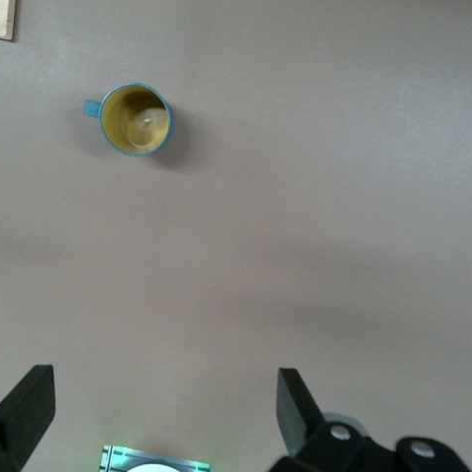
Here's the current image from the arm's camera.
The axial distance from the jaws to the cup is 15 inches.
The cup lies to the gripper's left.
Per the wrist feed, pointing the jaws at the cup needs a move up.
